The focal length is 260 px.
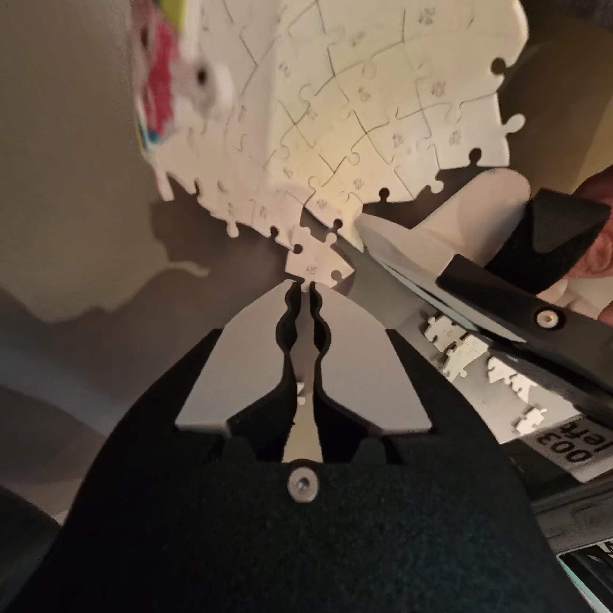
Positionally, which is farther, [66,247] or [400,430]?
[66,247]

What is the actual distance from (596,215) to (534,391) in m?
0.240

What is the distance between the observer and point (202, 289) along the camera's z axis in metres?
0.144

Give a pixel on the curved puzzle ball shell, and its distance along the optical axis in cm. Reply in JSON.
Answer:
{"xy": [381, 109], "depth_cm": 11.0}

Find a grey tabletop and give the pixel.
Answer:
(199, 331)

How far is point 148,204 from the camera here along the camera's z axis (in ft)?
0.406

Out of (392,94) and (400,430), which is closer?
(400,430)

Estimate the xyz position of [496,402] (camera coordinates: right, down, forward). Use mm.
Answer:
(181, 91, 245)

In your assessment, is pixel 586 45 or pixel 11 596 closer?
pixel 11 596

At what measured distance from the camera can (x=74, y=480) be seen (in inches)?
6.35

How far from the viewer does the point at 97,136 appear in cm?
11.1

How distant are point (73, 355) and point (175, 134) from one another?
13.2cm

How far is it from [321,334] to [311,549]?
0.212 feet

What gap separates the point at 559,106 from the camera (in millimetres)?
160

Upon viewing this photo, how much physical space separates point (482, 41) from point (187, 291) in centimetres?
15.9

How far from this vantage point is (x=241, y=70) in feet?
0.263

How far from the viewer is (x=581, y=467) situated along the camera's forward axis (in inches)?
4.30

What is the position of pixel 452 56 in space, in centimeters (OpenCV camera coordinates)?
(5.3, -9.0, 9.3)

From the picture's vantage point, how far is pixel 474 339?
20.7 cm
